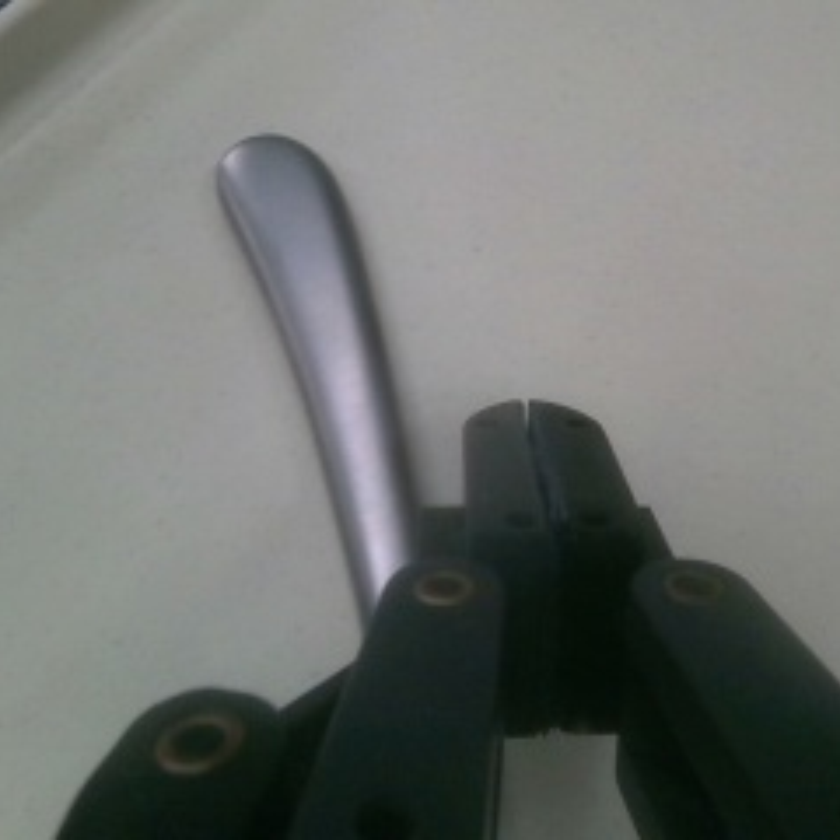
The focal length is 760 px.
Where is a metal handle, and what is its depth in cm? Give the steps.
Pixel: (323, 330)
Opposite edges: (297, 386), (387, 356)
Apparent span = sqrt((387 - 297)^2 + (386 - 356)^2) = 95 px
True span ≈ 1.5 cm
Depth = focal length * true span / apparent span = 760 * 1.5 / 95 = 12.0 cm
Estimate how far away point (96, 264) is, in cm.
12.0
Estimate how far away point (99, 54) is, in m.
0.129
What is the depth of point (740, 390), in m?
0.125
